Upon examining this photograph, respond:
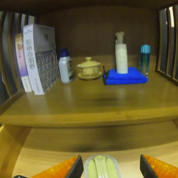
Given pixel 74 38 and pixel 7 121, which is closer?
pixel 7 121

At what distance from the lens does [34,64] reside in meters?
0.314

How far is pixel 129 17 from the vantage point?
0.408 meters

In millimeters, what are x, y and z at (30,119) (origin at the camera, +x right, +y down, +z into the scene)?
(-135, 70, 243)

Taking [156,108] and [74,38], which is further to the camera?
[74,38]

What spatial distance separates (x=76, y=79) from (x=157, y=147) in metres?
0.377

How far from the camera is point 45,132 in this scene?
1.151 feet

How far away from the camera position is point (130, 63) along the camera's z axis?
19.61 inches

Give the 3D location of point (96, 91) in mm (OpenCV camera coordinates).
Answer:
(21, 8, 334)

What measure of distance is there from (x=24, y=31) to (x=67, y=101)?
265 millimetres

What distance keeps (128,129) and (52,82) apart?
0.306 meters

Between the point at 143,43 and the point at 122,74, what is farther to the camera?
the point at 143,43

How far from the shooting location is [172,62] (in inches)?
13.75

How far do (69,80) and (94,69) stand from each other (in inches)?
3.68

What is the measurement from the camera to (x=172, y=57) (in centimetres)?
35.2

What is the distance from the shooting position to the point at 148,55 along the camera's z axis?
38.4 cm

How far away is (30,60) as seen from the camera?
311mm

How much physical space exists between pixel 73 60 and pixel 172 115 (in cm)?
43.9

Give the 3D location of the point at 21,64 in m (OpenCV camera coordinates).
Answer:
(-0.228, -0.100, 0.357)

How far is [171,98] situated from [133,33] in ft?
1.149

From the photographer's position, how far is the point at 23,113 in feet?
0.885

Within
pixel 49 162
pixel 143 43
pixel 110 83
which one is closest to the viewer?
pixel 49 162

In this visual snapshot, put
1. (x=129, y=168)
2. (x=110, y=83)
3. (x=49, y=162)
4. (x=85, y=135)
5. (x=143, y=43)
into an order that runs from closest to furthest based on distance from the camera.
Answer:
(x=129, y=168)
(x=49, y=162)
(x=85, y=135)
(x=110, y=83)
(x=143, y=43)
